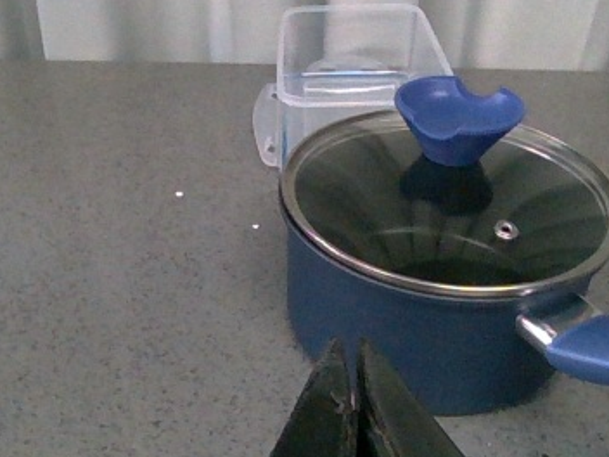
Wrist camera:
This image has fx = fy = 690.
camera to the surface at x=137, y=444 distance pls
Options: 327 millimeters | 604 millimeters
327 millimeters
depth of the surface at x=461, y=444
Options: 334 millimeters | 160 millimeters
334 millimeters
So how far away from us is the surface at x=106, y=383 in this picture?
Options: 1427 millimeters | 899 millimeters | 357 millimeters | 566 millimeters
357 millimeters
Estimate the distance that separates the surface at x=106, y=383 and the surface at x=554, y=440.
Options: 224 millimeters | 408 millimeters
224 millimeters
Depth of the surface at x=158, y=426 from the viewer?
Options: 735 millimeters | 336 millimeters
336 millimeters
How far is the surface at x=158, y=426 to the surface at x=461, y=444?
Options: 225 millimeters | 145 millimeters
145 millimeters
